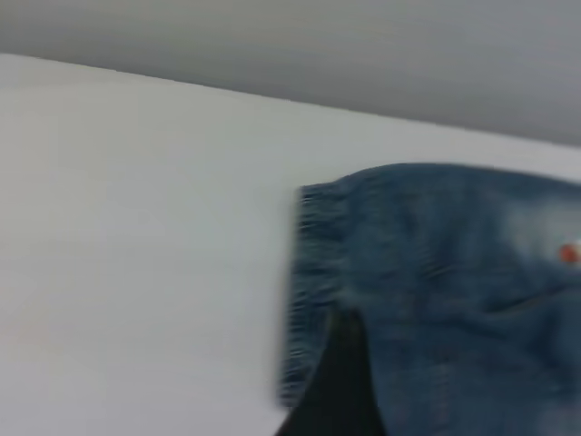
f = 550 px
The spot at pixel (61,400) has a depth from the camera of 44.4 centimetres.
Taking depth into account, the waistband located at (314,290) and the spot at pixel (213,20) are 39.5 centimetres apart.
From the look of it, the waistband located at (314,290) is 52.7 centimetres from the camera.
The distance from the camera to the spot at pixel (129,294) is 51.2 centimetres.
The z-distance from the camera to the spot at pixel (213,20) is 71.7 centimetres.
